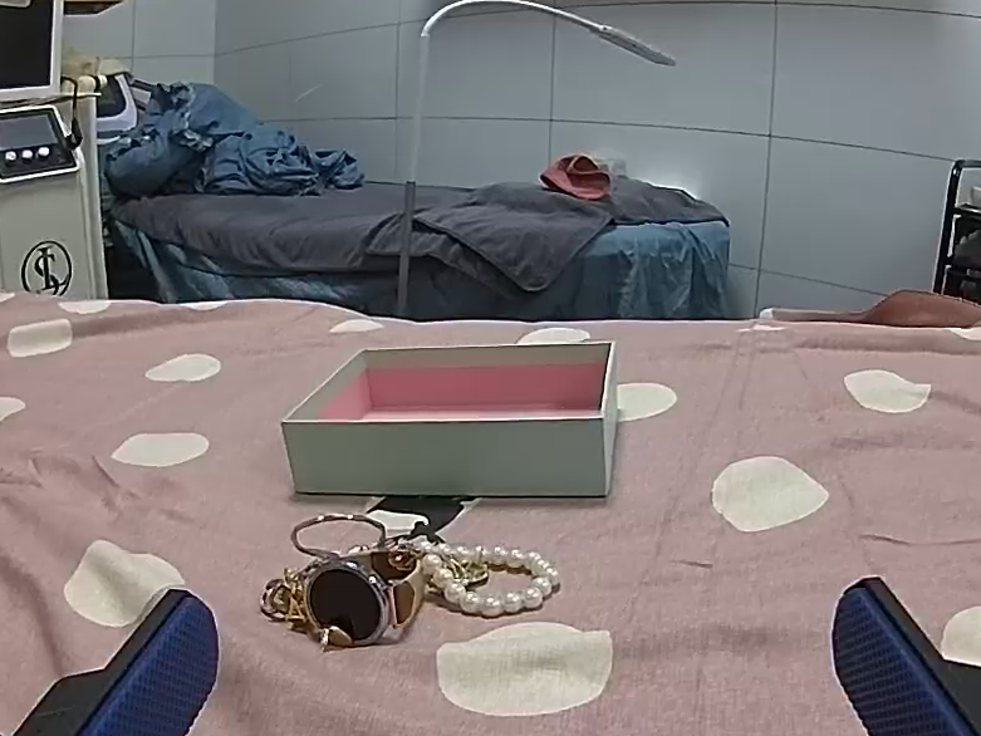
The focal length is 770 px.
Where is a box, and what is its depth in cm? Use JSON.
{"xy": [455, 423], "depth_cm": 44.1}
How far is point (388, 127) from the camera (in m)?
2.294
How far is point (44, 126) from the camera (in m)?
1.443
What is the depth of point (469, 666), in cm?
28.5
